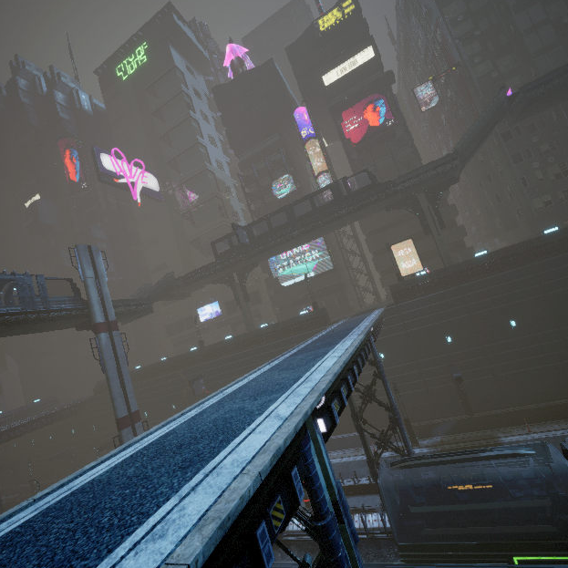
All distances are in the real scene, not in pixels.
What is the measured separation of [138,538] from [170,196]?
65.9 m

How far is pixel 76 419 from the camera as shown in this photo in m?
49.5

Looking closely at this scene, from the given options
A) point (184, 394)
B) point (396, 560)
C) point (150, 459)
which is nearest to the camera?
point (150, 459)

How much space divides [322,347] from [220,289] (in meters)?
46.6

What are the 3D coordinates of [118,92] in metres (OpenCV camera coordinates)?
(-38.08, -44.11, 67.52)

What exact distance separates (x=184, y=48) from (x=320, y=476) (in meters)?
86.1

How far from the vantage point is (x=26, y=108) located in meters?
74.6

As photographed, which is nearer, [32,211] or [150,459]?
[150,459]

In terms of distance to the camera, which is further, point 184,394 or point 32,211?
point 32,211

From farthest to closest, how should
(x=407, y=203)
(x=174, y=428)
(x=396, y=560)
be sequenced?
(x=407, y=203) → (x=396, y=560) → (x=174, y=428)

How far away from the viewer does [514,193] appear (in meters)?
36.2

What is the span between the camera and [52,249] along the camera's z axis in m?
70.1

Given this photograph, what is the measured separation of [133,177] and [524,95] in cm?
5844

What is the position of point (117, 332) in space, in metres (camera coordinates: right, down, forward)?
(-16.57, 4.82, 28.85)

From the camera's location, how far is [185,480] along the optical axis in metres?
3.93

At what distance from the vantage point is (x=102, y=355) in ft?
88.7

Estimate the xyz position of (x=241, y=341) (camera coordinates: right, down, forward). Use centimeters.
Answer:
(-561, 754, 3803)

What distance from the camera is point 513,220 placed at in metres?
38.6

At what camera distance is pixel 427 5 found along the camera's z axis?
40145 millimetres

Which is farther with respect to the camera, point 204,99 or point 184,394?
point 204,99

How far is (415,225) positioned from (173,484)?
42.0m

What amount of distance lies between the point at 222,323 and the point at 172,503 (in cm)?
5423

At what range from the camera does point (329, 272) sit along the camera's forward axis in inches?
1788
